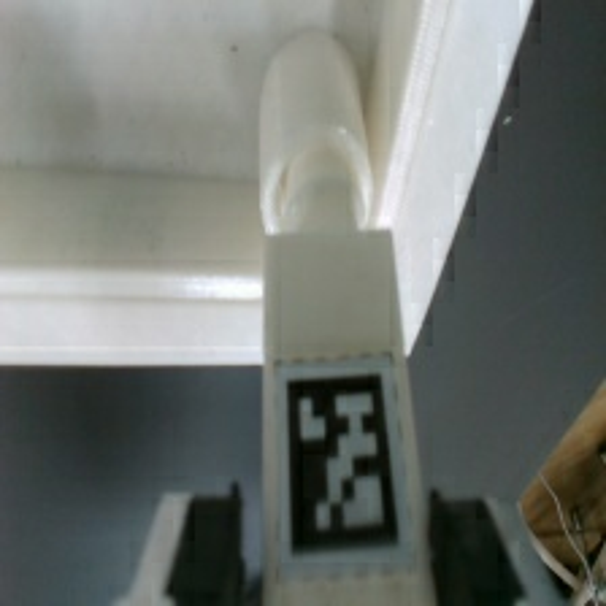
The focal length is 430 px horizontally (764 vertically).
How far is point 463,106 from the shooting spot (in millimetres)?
116

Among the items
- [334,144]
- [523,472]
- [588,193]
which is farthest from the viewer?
[523,472]

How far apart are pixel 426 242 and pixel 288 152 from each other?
0.06 m

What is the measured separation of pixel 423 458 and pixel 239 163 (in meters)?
0.18

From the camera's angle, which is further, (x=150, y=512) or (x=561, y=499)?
(x=561, y=499)

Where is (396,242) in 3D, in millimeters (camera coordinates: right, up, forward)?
(29, 10, 137)

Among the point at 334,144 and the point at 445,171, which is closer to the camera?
the point at 334,144

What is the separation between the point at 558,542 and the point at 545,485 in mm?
208

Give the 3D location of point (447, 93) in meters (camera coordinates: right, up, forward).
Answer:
(0.037, 0.030, 0.113)

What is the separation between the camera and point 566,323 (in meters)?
0.22

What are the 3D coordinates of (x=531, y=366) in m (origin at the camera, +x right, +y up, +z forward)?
(0.123, -0.021, 0.235)

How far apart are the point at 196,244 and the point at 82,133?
4.1 cm

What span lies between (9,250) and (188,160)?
2.15 inches

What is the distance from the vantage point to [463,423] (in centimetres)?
25.6

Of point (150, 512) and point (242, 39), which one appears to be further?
point (150, 512)

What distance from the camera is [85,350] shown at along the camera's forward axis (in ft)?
0.47

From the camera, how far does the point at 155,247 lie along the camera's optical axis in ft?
0.45

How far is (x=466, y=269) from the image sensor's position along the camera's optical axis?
19.2cm

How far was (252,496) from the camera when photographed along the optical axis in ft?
0.89

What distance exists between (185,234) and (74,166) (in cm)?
4.0

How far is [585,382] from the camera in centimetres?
24.9

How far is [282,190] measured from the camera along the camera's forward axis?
10.8 cm

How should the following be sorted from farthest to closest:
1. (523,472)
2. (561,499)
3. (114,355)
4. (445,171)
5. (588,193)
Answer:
1. (561,499)
2. (523,472)
3. (588,193)
4. (114,355)
5. (445,171)
